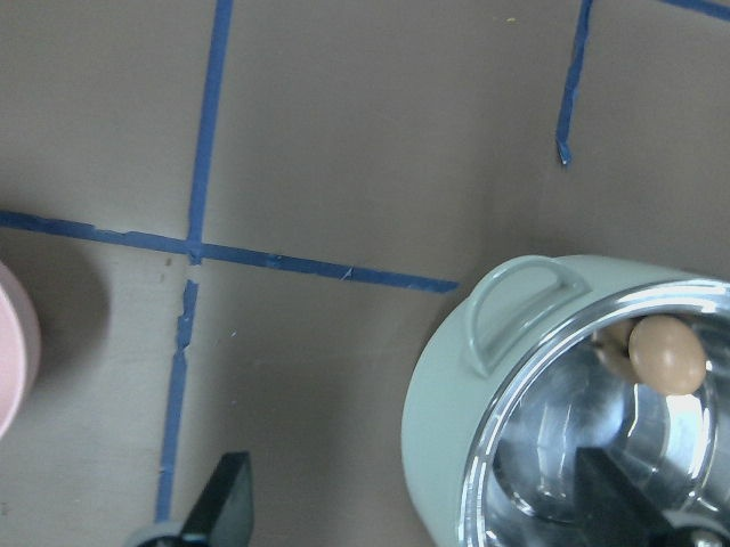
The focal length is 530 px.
Under 10 cm from my fingertips to the egg at column 667, row 356?
No.
